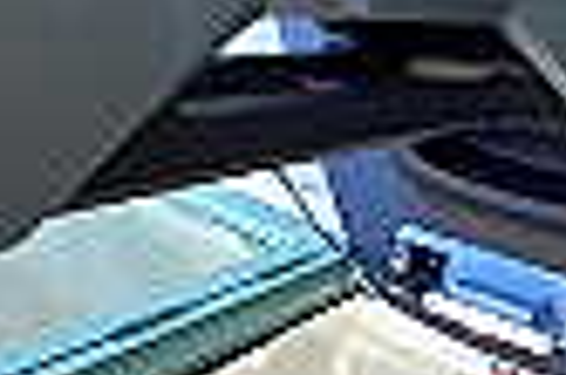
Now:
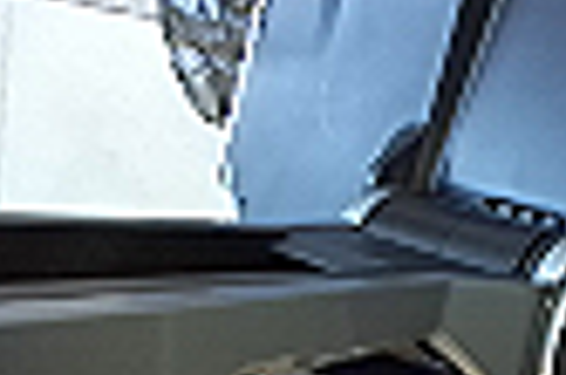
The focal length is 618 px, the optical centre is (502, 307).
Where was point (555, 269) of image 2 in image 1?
out of view
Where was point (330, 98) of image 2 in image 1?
out of view
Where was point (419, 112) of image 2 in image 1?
out of view
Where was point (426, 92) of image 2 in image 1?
out of view
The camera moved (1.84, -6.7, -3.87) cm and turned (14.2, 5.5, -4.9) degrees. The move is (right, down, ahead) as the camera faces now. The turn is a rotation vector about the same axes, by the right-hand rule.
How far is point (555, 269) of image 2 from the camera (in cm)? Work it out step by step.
In image 1: out of view, so can't triangulate
Estimated depth ≈ 37.3 cm
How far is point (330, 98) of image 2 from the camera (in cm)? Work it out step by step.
In image 1: out of view, so can't triangulate
Estimated depth ≈ 55.7 cm
